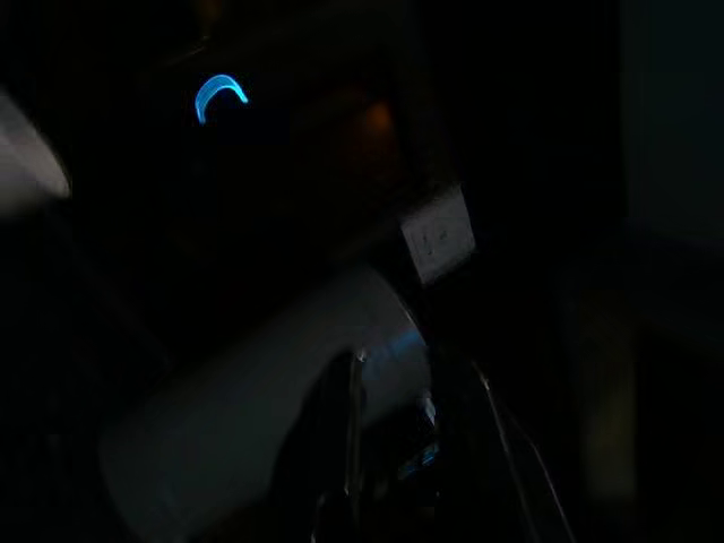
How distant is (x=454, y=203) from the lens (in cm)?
55.4

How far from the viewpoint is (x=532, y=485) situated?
0.229ft

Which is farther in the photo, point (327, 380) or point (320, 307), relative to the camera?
point (320, 307)

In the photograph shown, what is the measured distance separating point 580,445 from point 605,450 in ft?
0.142

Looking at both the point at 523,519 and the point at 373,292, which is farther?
the point at 373,292

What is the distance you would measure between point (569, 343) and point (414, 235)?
17.14 inches

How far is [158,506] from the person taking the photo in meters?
0.340

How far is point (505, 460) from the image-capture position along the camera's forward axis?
7.2 cm

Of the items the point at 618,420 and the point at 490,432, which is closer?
the point at 490,432

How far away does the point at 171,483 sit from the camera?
0.341 meters

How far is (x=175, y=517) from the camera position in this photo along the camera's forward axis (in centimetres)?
34.7

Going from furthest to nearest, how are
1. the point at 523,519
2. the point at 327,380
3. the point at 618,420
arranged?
the point at 618,420 → the point at 327,380 → the point at 523,519

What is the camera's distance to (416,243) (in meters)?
0.545

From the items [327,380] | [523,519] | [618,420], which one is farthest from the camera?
[618,420]

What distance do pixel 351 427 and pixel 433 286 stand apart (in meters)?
0.508

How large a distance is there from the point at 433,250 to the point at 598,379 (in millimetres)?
469

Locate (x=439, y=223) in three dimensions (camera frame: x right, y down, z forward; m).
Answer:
(0.092, -0.056, 0.552)

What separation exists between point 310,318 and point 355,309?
0.133 ft

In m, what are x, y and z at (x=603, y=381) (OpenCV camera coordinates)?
(0.428, 0.199, 0.806)

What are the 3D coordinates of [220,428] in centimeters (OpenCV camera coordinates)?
(-10.9, 12.1, 34.9)

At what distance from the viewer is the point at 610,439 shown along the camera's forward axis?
2.734 ft

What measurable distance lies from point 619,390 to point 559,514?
863 mm

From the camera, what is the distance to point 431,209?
21.38 inches
